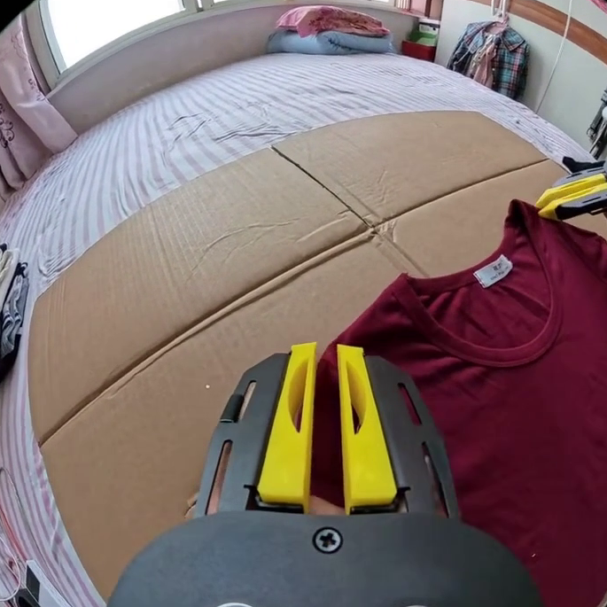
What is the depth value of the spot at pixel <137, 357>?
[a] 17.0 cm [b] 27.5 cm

[b]

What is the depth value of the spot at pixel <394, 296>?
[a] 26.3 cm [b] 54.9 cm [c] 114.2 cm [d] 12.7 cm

[a]

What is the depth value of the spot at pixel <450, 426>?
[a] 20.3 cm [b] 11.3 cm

[a]

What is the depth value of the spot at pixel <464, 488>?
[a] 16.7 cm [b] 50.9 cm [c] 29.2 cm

[a]

